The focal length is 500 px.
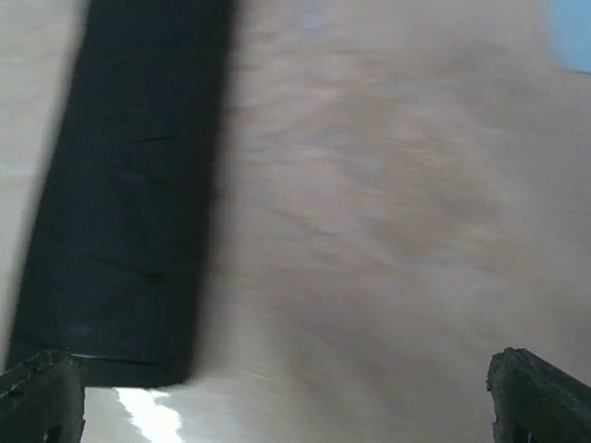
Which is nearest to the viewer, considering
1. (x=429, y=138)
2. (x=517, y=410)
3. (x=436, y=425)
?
(x=517, y=410)

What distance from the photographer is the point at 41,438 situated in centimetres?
8.5

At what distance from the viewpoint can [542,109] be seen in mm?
175

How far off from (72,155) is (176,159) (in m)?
0.037

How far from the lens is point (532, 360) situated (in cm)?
8.8

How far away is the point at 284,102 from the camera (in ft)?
0.612

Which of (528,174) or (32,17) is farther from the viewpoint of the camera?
(32,17)

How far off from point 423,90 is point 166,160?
0.097 meters

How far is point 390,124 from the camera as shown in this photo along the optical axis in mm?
180

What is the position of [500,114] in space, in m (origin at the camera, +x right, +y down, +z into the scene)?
(0.073, -0.038, 0.176)

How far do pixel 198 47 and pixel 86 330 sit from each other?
0.108m

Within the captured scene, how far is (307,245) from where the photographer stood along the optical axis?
0.568 feet

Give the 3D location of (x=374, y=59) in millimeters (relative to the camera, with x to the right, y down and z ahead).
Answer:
(30, -61, 186)

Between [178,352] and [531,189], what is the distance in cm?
13.0

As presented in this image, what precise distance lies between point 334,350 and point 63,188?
4.26 inches

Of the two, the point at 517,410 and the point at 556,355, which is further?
the point at 556,355

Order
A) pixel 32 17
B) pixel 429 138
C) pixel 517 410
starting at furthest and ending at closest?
pixel 32 17 > pixel 429 138 > pixel 517 410

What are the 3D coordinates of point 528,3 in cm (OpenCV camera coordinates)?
(8.8, -8.2, 18.5)

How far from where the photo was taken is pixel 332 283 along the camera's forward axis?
0.169 meters

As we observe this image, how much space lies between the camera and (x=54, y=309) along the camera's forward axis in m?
0.160

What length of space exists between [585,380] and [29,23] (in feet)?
0.827

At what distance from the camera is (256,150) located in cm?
18.3
